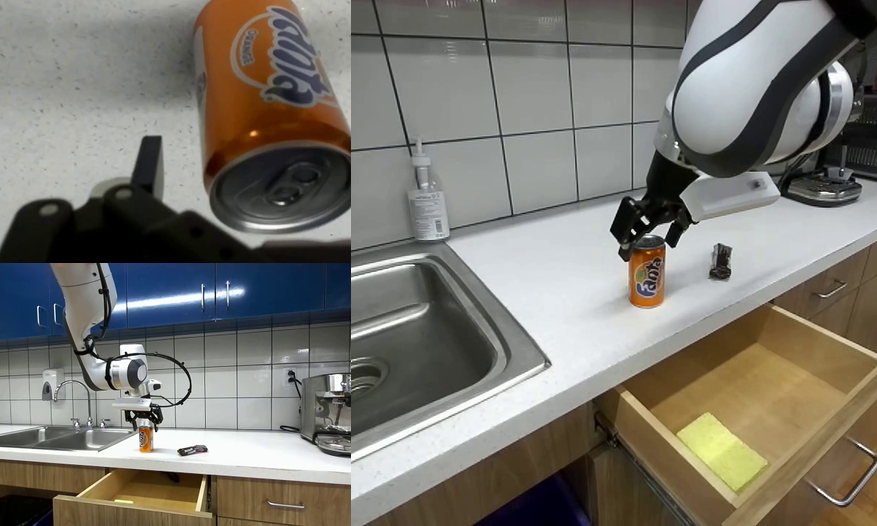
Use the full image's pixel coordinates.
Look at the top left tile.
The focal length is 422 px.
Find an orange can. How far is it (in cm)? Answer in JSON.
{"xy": [269, 66], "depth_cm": 15.8}
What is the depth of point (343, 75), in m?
0.250
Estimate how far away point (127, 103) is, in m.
0.256
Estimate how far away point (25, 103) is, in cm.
25.1
